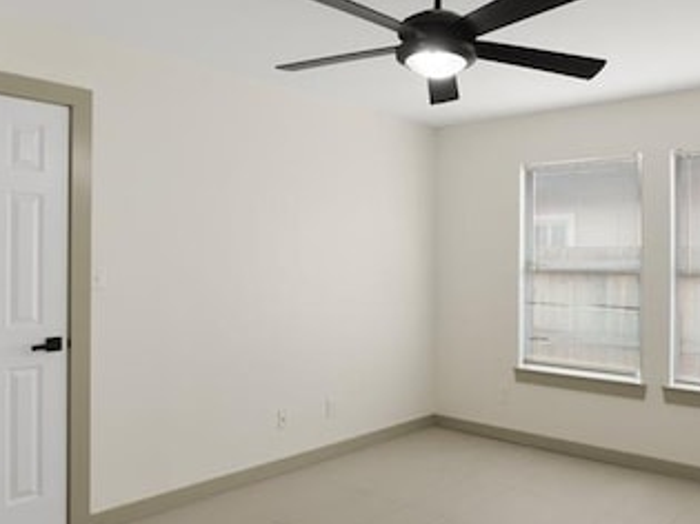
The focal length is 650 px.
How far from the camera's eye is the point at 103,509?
11.9 ft

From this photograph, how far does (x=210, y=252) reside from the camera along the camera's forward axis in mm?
4076

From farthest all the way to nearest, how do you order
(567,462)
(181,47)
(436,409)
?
(436,409)
(567,462)
(181,47)

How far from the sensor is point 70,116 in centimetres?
352

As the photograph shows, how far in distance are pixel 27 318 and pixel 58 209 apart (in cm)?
56

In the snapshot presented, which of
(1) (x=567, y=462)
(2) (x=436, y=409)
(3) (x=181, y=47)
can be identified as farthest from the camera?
(2) (x=436, y=409)

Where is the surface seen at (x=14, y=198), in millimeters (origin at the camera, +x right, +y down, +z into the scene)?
(-1591, -306, 3348)

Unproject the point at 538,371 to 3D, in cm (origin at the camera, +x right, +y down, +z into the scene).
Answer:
(146, 84, 483)

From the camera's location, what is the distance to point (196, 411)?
13.2 feet

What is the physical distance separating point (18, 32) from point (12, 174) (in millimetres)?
693

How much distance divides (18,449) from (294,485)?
159 cm

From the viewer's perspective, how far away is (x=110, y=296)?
3670mm

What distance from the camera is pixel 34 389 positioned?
11.2ft

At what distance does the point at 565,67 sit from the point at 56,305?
270cm

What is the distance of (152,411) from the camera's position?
12.5ft

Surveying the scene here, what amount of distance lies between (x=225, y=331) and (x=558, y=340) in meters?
2.47

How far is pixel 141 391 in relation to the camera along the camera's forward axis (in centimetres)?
378

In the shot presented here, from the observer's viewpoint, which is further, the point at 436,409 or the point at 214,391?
the point at 436,409

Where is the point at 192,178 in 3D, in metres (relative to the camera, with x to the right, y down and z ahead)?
(-0.91, -0.49, 3.99)

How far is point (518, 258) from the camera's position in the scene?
16.5 ft

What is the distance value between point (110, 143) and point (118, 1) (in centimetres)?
83

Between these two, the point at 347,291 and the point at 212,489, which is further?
the point at 347,291
